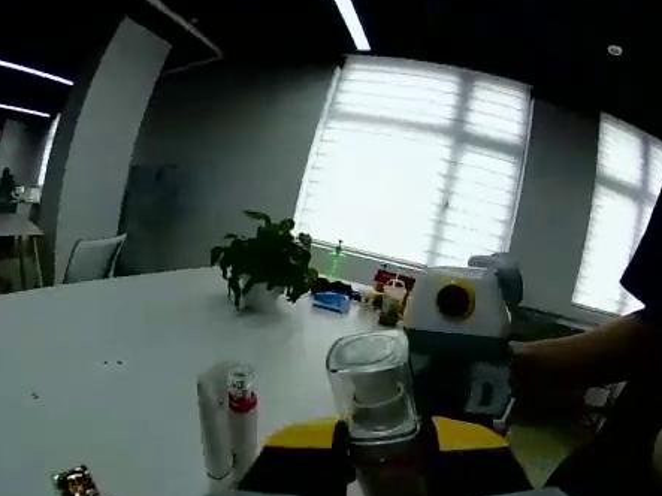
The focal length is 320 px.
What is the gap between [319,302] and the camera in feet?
4.380

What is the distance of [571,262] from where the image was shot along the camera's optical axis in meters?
2.009

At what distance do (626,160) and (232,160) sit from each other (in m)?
3.710

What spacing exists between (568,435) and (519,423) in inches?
17.35

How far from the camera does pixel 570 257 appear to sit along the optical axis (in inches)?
79.29

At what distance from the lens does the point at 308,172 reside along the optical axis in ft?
8.913

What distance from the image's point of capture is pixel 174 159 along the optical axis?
3.091 metres

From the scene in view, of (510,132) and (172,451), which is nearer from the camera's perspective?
(172,451)

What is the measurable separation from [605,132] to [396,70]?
2010 millimetres

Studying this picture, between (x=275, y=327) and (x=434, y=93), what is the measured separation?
2405 millimetres

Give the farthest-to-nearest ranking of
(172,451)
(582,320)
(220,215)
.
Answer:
(220,215) > (582,320) > (172,451)

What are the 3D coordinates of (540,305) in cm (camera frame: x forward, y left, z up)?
(208.5, -165.7, -44.0)

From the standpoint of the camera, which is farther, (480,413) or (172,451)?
(172,451)

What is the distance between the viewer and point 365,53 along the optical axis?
255.9 centimetres

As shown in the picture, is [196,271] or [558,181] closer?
[196,271]

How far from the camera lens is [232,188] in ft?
9.440

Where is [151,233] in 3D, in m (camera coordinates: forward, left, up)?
(3.152, 2.039, 0.199)

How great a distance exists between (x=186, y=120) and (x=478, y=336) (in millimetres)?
3702

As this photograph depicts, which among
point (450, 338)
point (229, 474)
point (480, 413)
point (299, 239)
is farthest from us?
point (299, 239)

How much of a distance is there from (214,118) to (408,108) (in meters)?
1.952

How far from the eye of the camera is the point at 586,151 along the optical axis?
1.954 metres

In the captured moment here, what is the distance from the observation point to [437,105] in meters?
2.416

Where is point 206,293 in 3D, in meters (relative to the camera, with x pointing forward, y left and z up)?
(1.179, 0.498, -0.169)
